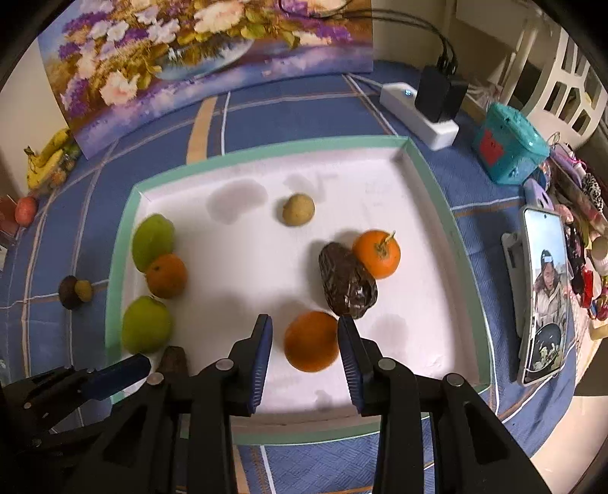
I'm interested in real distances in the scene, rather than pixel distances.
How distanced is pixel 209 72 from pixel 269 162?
9.64 inches

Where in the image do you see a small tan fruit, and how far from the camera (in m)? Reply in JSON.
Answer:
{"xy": [297, 208], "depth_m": 0.174}

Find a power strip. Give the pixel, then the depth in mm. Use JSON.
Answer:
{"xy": [418, 114], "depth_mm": 216}

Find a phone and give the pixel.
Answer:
[543,296]

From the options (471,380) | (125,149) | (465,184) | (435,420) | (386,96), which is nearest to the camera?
(435,420)

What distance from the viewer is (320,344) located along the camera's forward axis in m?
0.114

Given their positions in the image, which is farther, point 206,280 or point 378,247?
point 206,280

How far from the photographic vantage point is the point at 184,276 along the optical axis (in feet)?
0.557

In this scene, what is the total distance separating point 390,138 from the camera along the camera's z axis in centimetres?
19.3

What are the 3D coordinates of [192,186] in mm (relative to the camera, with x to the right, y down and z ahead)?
(-116, -77, 215)

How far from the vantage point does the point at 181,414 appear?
6.4 centimetres

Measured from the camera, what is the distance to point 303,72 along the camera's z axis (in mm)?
293

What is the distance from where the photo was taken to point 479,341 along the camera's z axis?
129mm

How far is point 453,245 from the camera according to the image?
15.8 centimetres

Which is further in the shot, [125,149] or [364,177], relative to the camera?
[125,149]

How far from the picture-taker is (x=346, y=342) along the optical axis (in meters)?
0.096

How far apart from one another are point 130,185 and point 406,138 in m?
0.332

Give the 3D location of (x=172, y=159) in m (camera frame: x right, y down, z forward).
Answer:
(-0.161, -0.126, 0.237)

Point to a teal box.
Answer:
[509, 152]

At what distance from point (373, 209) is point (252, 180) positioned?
0.387ft

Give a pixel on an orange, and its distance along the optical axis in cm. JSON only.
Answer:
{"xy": [311, 341], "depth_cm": 11.5}

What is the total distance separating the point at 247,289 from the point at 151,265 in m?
0.083
